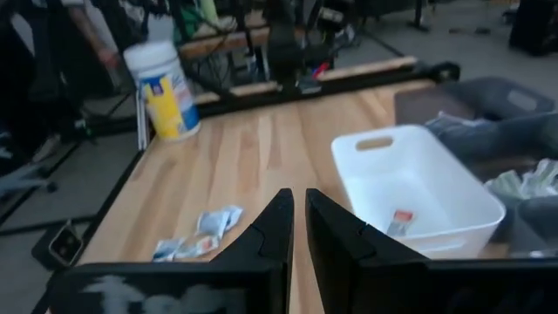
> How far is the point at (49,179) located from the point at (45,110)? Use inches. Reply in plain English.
My estimate is 80.6 inches.
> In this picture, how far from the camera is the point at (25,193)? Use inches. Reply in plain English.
It's roughly 86.5 inches from the lens.
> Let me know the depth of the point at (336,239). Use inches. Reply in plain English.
Estimated at 2.7 inches.
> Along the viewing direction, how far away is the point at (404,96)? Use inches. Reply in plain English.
Close to 20.3 inches.
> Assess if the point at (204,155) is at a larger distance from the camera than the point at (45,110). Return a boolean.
false
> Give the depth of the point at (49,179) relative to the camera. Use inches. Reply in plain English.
About 91.4 inches from the camera.
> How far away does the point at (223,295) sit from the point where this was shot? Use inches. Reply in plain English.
Somewhere near 1.3 inches.
